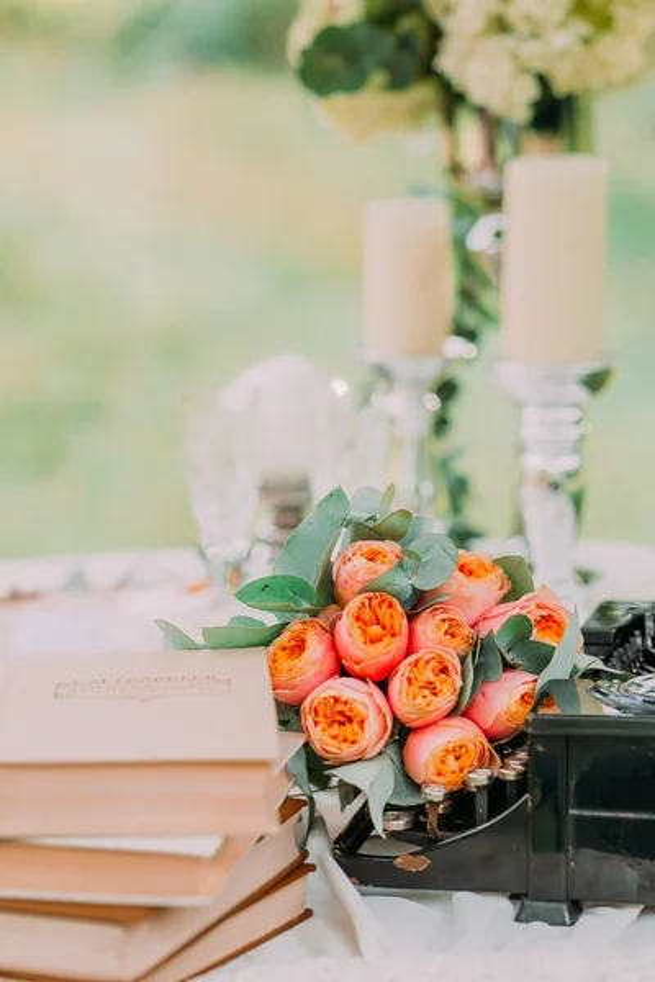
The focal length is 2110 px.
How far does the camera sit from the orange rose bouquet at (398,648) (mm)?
1509
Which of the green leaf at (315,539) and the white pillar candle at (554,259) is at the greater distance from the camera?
white pillar candle
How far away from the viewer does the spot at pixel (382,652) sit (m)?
1.502
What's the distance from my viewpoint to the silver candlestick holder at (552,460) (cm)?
201.7
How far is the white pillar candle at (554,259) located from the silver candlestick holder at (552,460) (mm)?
194
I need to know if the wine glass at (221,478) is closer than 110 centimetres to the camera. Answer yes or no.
no
